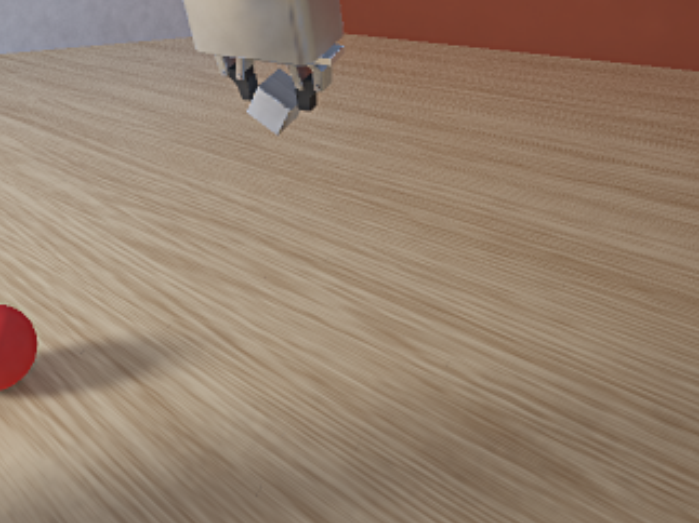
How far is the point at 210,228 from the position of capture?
40.13 inches

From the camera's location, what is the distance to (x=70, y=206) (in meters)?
1.06

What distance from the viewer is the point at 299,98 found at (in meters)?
0.49

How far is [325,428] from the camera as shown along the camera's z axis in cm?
62.9

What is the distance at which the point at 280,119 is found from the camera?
505 mm
